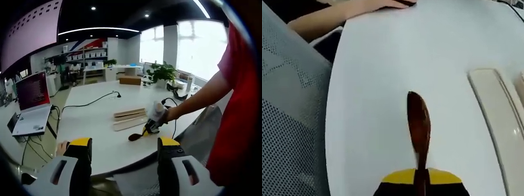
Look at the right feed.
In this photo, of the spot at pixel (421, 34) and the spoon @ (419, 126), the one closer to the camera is the spoon @ (419, 126).
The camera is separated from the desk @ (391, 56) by 220 mm.
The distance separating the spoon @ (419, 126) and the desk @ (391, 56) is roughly 132 mm.
